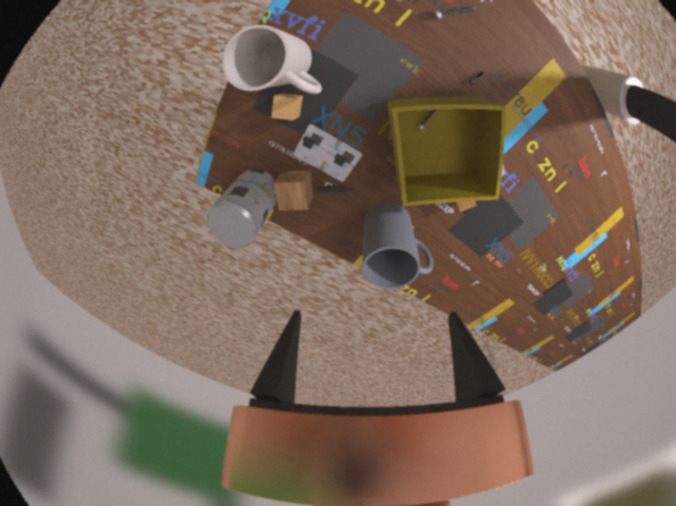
- the cube at (x=287, y=106) forward offset from the gripper tips along the gripper's pointing direction: 254 mm
- the mug at (x=392, y=234) left/right of gripper: Right
- axial distance tip to the spot at (x=370, y=280): 167 mm
- sideways alignment to the block at (x=294, y=190): 99 mm left
